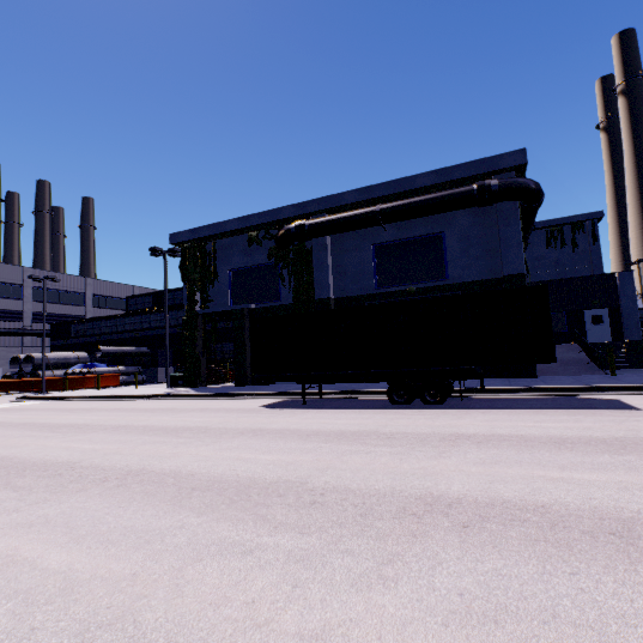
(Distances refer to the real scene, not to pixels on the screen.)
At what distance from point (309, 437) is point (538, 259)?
45.4 meters

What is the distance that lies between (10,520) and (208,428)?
6051mm

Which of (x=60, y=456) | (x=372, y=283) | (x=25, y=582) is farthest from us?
(x=372, y=283)

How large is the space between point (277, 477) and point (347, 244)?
708 inches

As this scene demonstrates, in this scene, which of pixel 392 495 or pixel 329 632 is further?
pixel 392 495

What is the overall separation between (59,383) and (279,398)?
84.9 feet

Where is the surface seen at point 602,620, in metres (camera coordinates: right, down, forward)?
(1.81, 1.92, 2.46)

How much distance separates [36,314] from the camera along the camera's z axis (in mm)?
49019

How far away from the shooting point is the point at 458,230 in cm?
1986

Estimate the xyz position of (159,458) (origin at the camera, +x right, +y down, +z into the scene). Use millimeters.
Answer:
(-3181, 2684, 7556)

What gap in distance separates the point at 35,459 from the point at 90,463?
174 cm

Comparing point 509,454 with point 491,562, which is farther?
point 509,454

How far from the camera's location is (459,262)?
19.8 m

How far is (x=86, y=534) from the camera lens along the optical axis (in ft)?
13.8

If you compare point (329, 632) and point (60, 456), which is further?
point (60, 456)

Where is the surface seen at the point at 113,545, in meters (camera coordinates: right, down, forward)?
(-2.13, 2.28, 3.92)

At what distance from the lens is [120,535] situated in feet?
13.6

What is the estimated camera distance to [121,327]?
140 ft

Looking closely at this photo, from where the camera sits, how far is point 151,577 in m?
3.27

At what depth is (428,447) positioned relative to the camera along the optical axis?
7.17m

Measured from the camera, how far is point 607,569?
3007 millimetres

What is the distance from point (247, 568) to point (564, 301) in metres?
32.8

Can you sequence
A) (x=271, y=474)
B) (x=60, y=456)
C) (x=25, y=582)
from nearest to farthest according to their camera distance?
(x=25, y=582), (x=271, y=474), (x=60, y=456)
